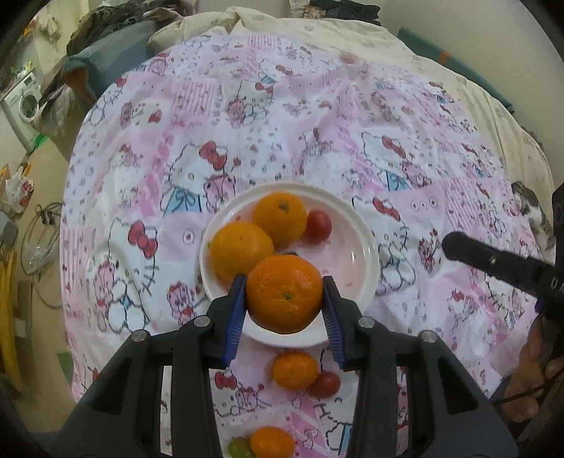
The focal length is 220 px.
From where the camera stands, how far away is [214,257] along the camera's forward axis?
205 mm

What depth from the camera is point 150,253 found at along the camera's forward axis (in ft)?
0.701

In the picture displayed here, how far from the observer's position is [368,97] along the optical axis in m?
0.399

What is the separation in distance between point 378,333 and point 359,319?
11mm

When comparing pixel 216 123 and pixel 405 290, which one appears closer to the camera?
pixel 405 290

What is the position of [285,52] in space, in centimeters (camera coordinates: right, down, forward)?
(0.6, -50.9, 48.8)

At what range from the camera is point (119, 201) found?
0.223 metres

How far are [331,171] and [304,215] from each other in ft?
0.363

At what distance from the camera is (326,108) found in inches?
14.15

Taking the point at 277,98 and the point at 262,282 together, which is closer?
the point at 262,282

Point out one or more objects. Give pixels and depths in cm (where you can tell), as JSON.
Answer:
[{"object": "red tomato", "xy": [319, 226], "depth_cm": 25.3}, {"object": "green grape", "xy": [239, 446]}, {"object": "pink Hello Kitty cloth", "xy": [282, 123], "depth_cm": 34.0}, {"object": "white plate", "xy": [363, 260], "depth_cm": 24.1}]

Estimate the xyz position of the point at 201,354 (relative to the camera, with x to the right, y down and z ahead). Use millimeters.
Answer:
(-28, 43, 60)

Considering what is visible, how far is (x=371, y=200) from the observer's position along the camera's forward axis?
11.52 inches

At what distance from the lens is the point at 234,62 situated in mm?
401

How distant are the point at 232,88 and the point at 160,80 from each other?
0.519 feet

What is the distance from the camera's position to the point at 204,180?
27.5 cm

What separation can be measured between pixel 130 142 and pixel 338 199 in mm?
342

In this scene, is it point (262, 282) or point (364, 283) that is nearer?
point (262, 282)
